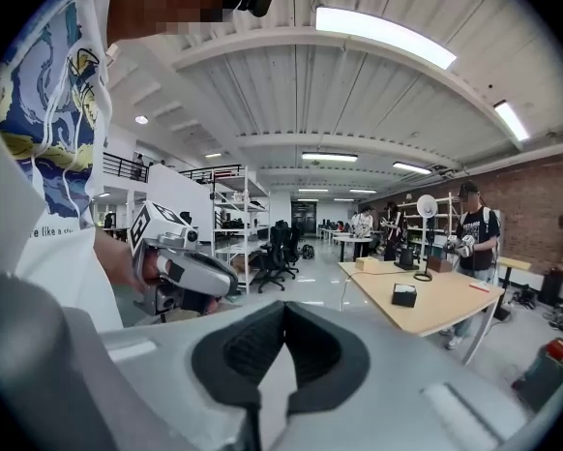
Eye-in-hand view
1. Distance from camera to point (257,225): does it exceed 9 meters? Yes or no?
No
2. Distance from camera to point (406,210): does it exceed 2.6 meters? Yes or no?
Yes
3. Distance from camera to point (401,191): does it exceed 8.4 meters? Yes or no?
No
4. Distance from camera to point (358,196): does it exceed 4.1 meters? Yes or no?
Yes
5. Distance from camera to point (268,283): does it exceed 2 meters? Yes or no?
Yes
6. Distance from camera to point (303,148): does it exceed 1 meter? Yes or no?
Yes
